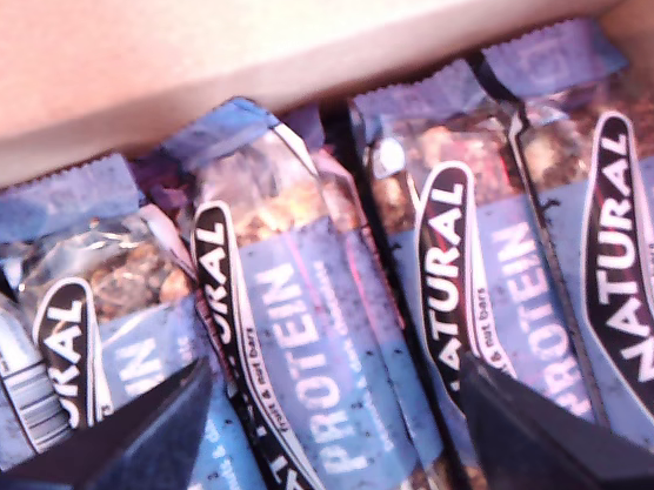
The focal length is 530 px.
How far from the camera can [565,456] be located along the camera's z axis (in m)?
0.084

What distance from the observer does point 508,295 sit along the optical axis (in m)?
0.136

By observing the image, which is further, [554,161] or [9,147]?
[554,161]

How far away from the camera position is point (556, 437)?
0.089 metres

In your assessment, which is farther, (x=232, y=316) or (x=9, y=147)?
(x=232, y=316)

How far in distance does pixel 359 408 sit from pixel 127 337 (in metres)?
0.060

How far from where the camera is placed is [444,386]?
139mm

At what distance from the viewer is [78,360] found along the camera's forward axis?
5.09 inches

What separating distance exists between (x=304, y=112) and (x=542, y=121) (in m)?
0.061

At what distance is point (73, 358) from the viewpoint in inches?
5.09

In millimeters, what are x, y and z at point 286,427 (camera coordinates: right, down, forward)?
(-10, 46, 133)

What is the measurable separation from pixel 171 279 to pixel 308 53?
63 millimetres

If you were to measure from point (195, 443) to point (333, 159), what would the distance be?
0.078 metres

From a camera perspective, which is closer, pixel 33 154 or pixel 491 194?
pixel 33 154

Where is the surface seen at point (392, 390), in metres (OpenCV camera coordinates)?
(0.017, 0.037, 0.136)

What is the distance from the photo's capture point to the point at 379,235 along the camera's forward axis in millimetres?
145

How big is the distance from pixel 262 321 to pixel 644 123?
0.356ft

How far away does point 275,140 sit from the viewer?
0.132m

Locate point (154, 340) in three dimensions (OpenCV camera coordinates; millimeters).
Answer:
(-43, 24, 130)

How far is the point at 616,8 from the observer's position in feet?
0.478

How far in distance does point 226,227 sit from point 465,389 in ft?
0.232
